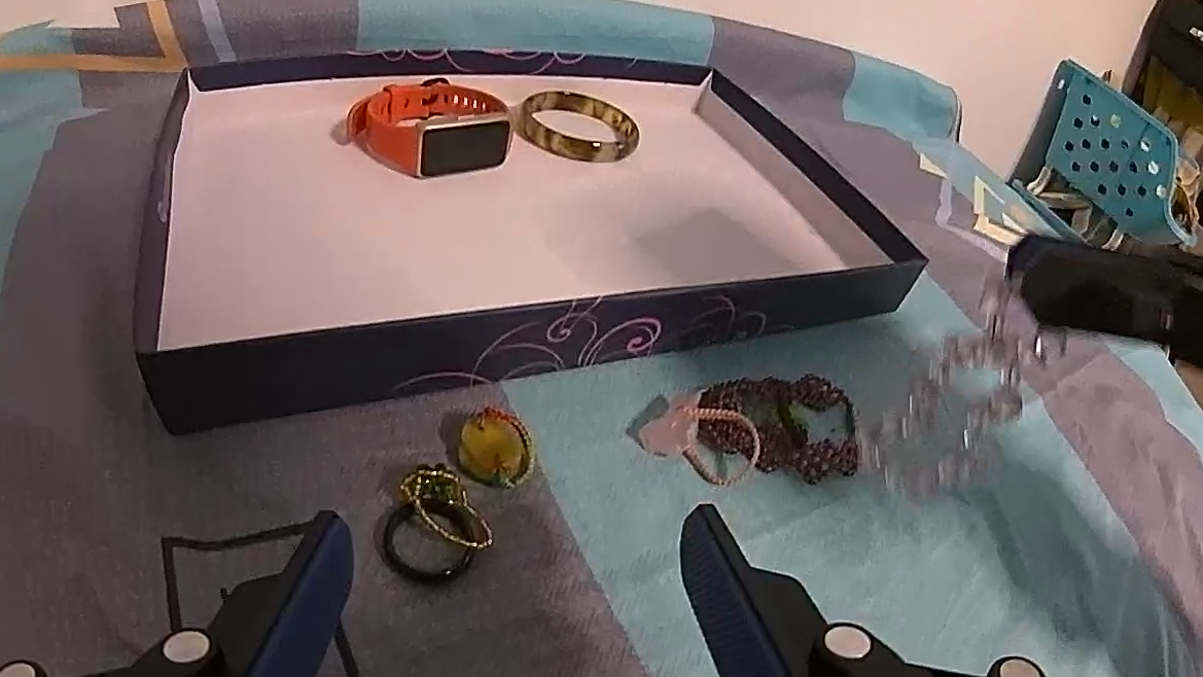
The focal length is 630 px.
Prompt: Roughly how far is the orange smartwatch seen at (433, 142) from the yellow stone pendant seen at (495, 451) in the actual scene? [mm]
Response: 139

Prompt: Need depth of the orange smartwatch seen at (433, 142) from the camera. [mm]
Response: 243

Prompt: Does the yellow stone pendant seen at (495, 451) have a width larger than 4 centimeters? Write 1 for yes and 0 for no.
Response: 0

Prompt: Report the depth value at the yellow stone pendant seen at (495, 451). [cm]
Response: 16.4

